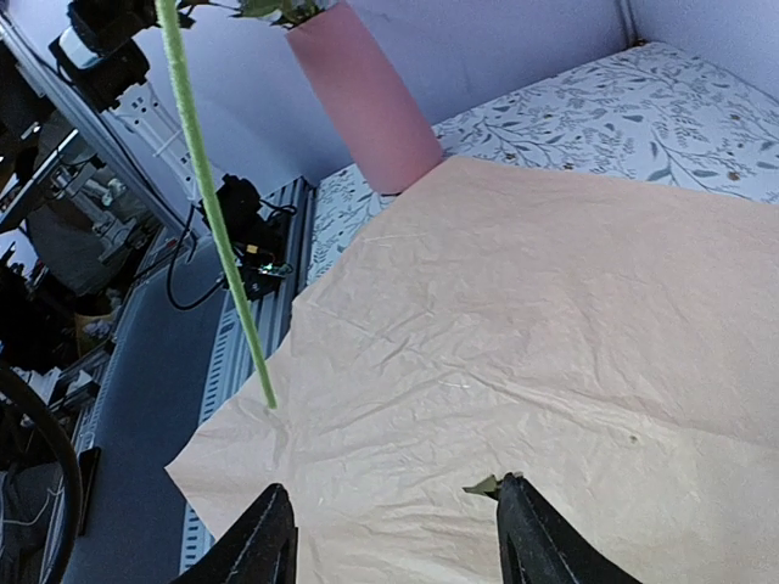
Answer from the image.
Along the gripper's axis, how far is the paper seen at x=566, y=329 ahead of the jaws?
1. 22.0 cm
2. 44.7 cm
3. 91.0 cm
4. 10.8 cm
1. 22.0 cm
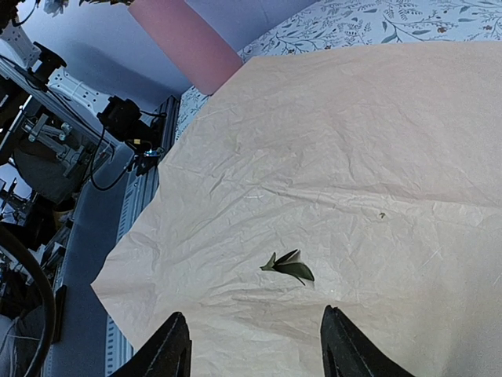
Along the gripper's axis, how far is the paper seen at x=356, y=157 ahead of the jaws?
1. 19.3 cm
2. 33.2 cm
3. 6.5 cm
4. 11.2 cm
1. 19.3 cm
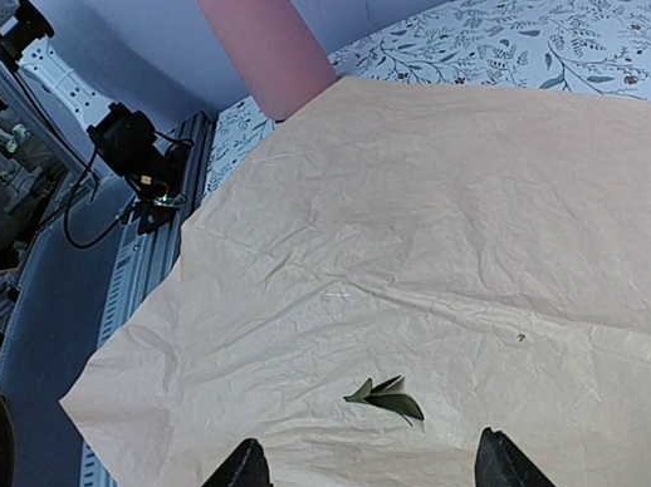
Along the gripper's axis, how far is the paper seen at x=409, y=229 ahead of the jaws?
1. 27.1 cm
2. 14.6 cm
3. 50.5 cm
1. 27.1 cm
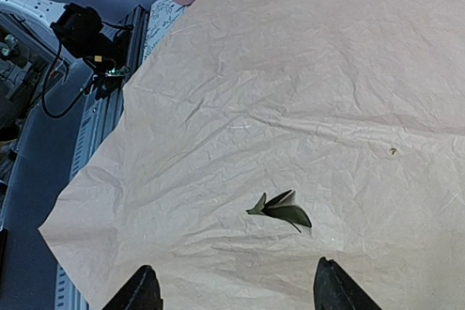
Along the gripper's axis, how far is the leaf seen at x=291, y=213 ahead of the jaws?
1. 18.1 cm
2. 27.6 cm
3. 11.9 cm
3. 11.9 cm
